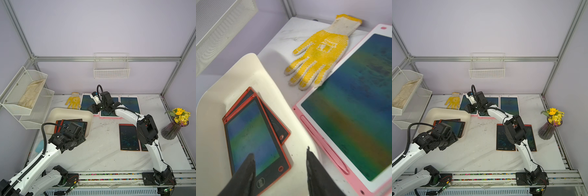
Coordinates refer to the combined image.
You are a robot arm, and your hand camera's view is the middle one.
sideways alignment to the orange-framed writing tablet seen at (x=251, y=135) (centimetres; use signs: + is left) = 7.4
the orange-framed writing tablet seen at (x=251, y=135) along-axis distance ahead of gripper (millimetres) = 152
